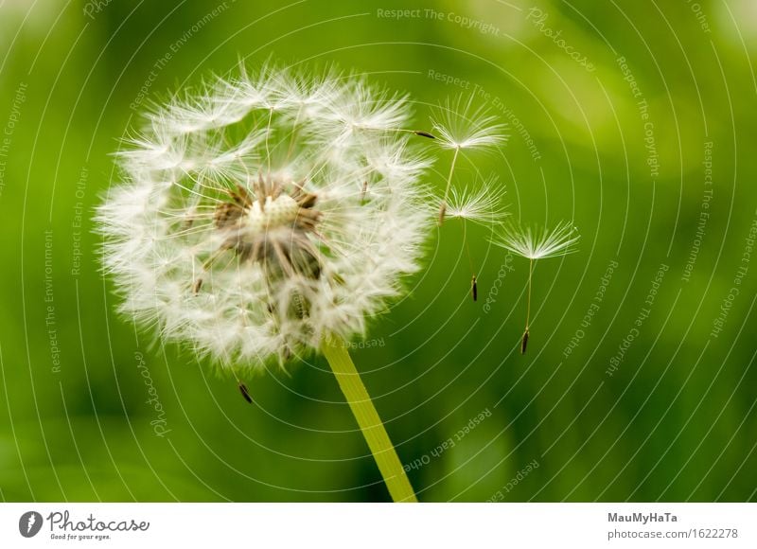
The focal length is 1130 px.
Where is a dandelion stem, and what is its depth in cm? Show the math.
Position in the image: (367, 418)
Edge pixels: (327, 335), (409, 502)
Size in the image = sqrt((409 - 327)^2 + (502 - 335)^2) = 186 px
Physical size ≈ 2.2 cm
Depth = focal length * physical size / size in the image = 1130 * 2.2 / 186 = 13.4 cm
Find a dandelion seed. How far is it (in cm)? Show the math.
Position in the image: (537, 251)
Edge pixels: (520, 351), (545, 227)
Size in the image = sqrt((545 - 520)^2 + (351 - 227)^2) = 126 px
Physical size ≈ 1.8 cm
Depth = focal length * physical size / size in the image = 1130 * 1.8 / 126 = 16.1 cm
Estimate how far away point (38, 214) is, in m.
0.17
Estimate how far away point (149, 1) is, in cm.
17.5
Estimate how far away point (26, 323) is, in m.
0.17
